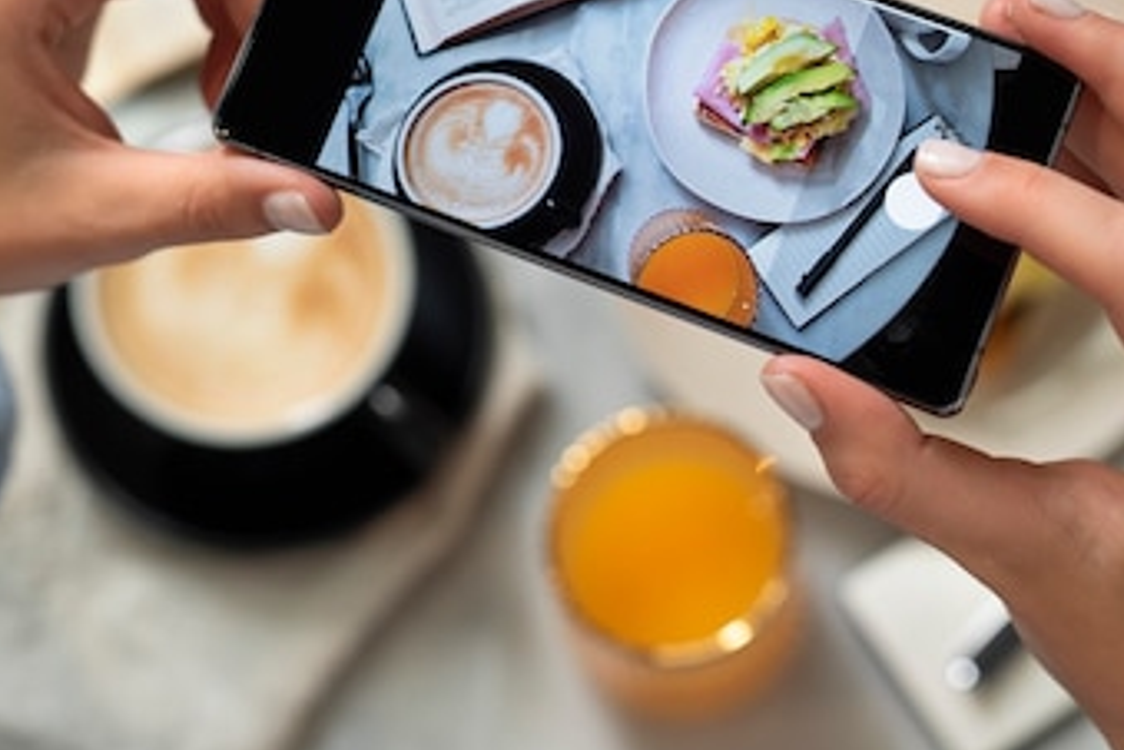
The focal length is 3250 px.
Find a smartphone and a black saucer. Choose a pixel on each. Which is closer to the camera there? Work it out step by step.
Smartphone: pixel (641, 107), depth: about 75.5 cm
Black saucer: pixel (303, 462), depth: about 90.2 cm
Compare the depths: 75.5 < 90.2
Closer: smartphone
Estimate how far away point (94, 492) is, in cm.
91.8
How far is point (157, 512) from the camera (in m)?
0.904
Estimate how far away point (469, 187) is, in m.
0.746
